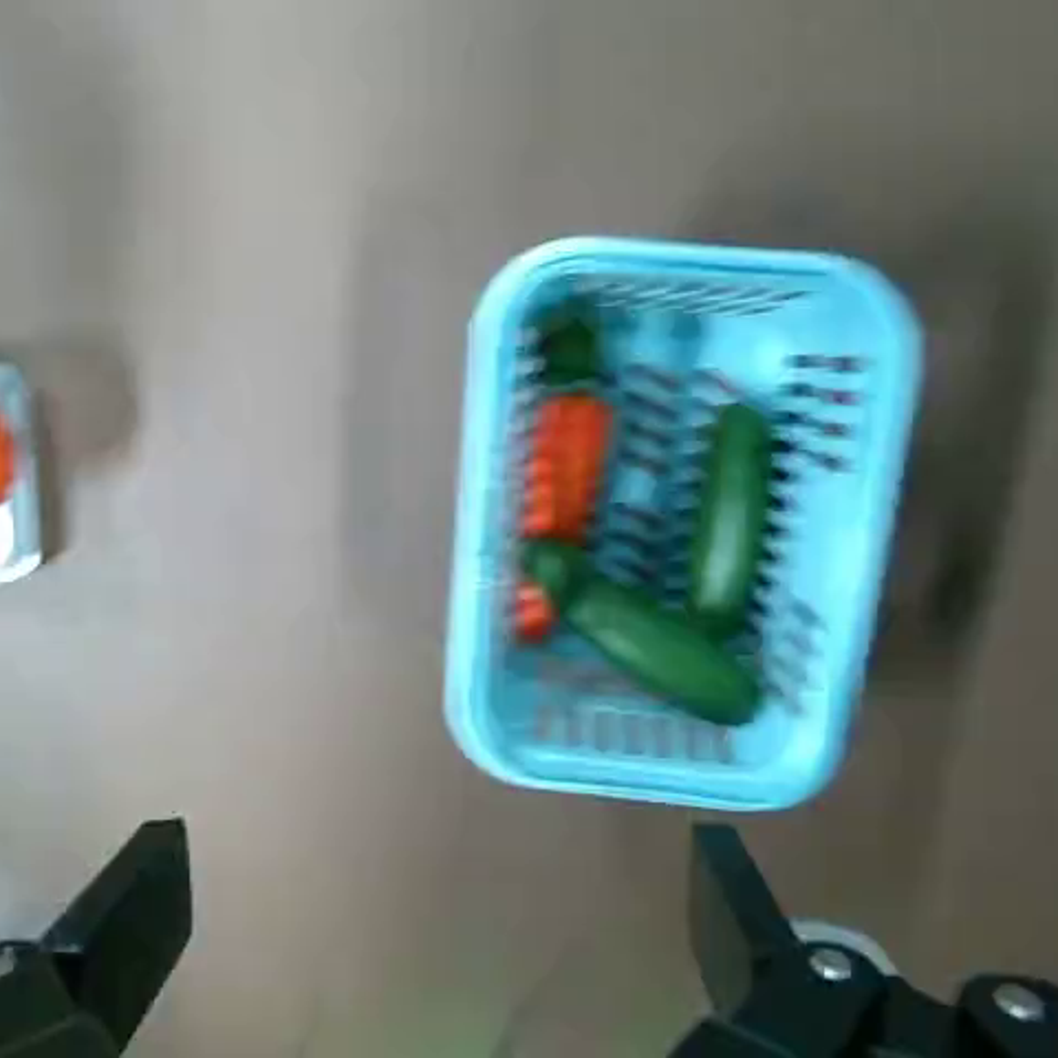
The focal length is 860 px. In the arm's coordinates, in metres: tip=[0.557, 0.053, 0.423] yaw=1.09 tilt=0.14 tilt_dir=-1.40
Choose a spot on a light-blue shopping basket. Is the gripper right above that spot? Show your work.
Light-blue shopping basket: at (805, 336)
Going straight down, the gripper lands at: (547, 499)
Error right in the image: about 0.148 m
Error up in the image: about 0.096 m
Image right, in the arm's axes = (cos(yaw), sin(yaw)) = (cos(1.09), sin(1.09)) = (0.462, 0.887)
Image up, in the arm's axes = (-sin(yaw), cos(yaw)) = (-0.887, 0.462)
Move = error right * image right + error up * image up = 0.148 * (0.462, 0.887) + 0.096 * (-0.887, 0.462) = (-0.017, 0.176) m
New position = tip + move = (0.557, 0.053) + (-0.017, 0.176) = (0.540, 0.229) m
Length of the move = sqrt((-0.017)^2 + 0.176^2) = 0.177 m
Lined up (within 0.02 m)? 0.177 >= 0.02, so no
